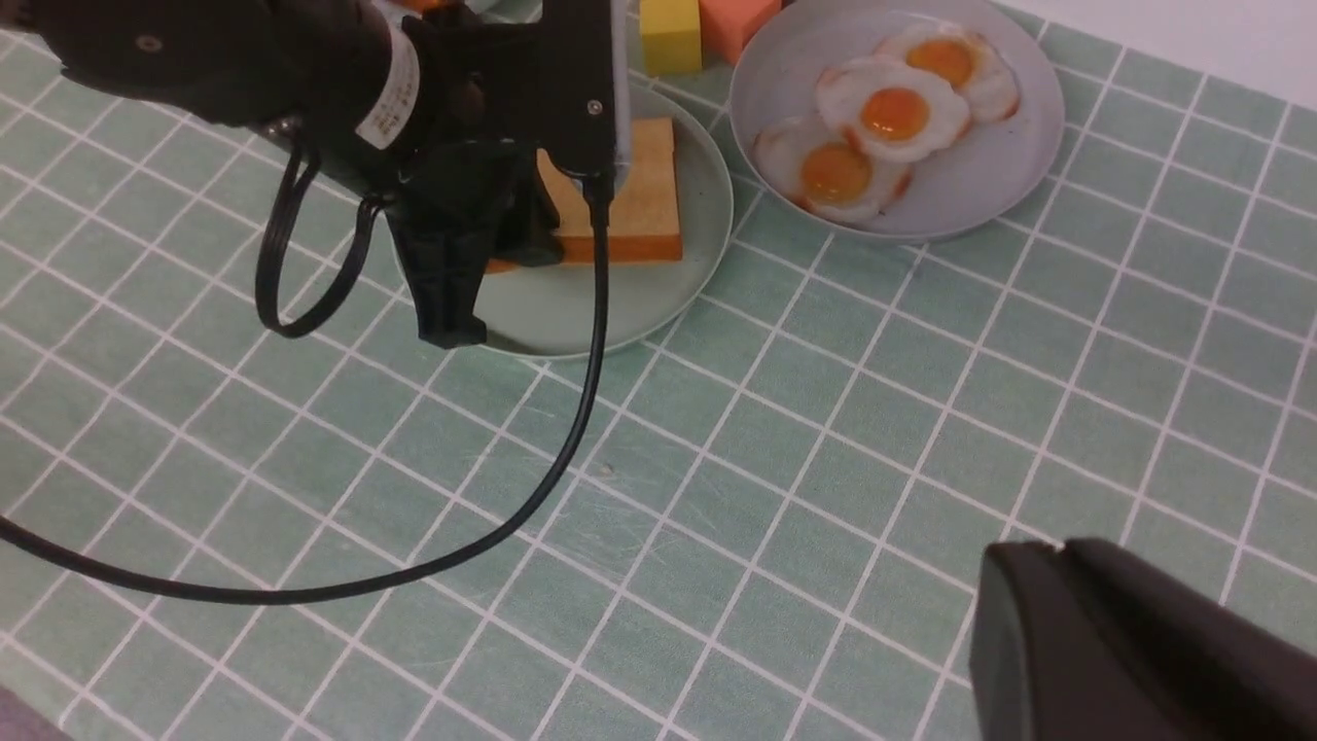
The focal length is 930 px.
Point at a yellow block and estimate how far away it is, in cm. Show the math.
Pixel: (665, 58)
Endpoints: (641, 38), (700, 35)
Size in the image = sqrt((700 - 641)**2 + (38 - 35)**2) = 59 px
Physical size ~ 3.4 cm
Depth = focal length * physical size / size in the image = 930 * 3.4 / 59 = 53.6 cm
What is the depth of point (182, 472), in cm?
47.9
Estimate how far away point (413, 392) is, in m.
0.491
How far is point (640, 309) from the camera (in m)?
0.497
